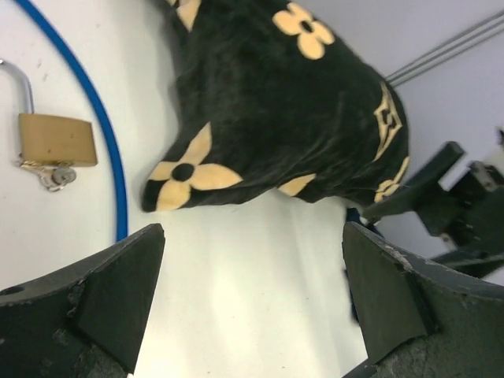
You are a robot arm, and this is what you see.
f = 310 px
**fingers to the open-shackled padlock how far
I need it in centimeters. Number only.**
26

